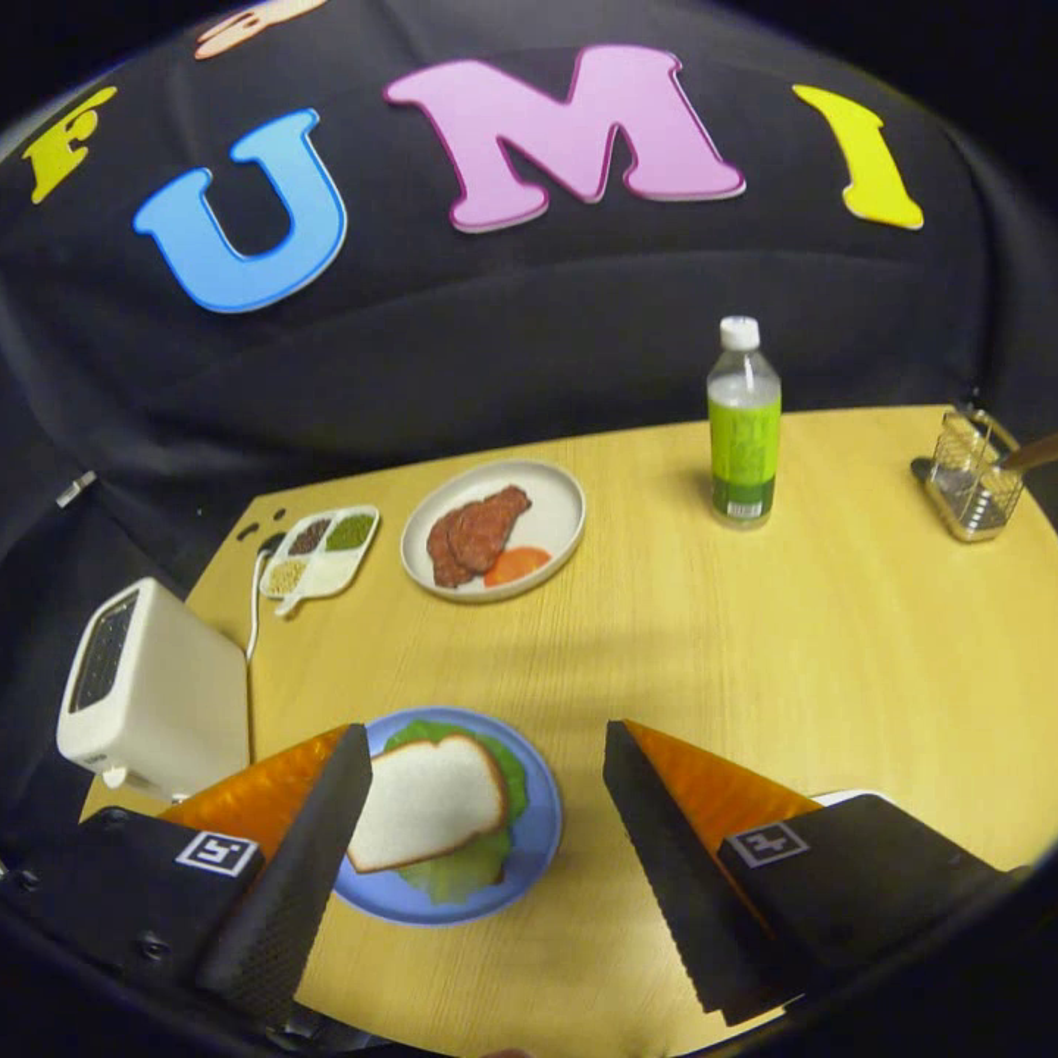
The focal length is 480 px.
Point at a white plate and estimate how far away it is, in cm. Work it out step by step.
Position in the image: (545, 526)
Endpoints: (409, 574), (580, 489)
Span in the image = sqrt((580 - 409)^2 + (574 - 489)^2) = 191 px
Physical span: about 21.4 cm
Distance from the camera = focal length * physical span / span in the image = 480 * 21.4 / 191 = 53.8 cm
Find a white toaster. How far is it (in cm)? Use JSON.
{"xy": [155, 707], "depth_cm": 29.4}
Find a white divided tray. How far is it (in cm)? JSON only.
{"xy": [331, 567], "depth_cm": 55.1}
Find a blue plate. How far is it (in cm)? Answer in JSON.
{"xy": [376, 891], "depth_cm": 25.0}
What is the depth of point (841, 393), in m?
0.513
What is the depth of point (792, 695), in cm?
29.0
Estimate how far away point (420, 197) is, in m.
0.407
